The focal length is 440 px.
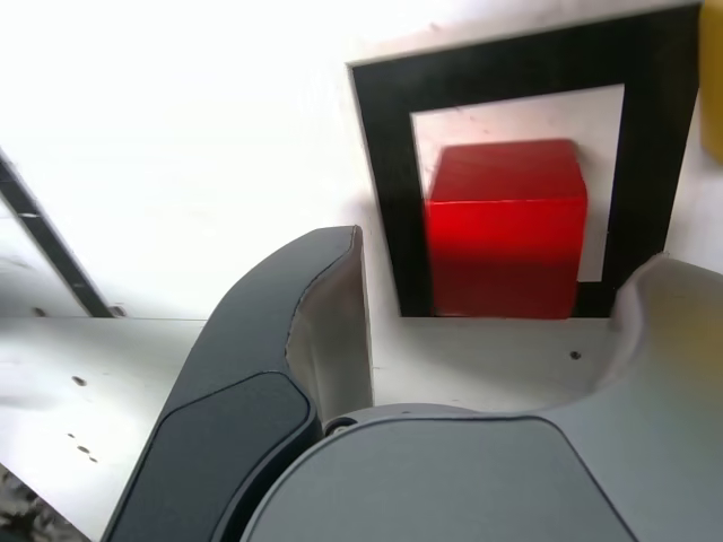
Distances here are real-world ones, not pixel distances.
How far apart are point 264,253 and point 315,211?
3.5cm

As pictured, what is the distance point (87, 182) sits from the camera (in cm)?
19.7

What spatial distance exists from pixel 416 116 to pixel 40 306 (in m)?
0.257

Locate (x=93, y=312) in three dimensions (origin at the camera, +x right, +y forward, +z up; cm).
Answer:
(-15.6, 25.7, -2.4)

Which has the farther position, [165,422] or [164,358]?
[164,358]

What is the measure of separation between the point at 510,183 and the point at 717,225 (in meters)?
0.080

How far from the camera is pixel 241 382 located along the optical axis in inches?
2.94

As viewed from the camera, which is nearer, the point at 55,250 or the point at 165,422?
the point at 165,422

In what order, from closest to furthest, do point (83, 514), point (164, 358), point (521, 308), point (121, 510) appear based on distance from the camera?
point (121, 510)
point (521, 308)
point (164, 358)
point (83, 514)

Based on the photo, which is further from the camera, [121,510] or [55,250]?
[55,250]

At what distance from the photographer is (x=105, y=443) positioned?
367 mm

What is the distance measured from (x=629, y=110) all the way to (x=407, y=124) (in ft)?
0.216

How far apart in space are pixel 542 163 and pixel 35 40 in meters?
0.184

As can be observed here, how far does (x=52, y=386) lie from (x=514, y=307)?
1.147 feet

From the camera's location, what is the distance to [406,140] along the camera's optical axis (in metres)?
0.150

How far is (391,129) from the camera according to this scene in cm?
14.9

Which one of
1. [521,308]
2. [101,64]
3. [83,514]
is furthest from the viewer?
[83,514]

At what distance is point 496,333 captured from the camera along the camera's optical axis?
0.627ft

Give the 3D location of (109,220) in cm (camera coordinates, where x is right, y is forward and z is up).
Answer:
(-11.9, 20.8, 2.4)

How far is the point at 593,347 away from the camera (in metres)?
0.182

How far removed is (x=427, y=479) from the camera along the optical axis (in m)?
0.054

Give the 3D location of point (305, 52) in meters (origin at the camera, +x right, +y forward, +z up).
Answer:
(-0.017, 0.141, 0.070)

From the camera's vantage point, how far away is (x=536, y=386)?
0.204 metres
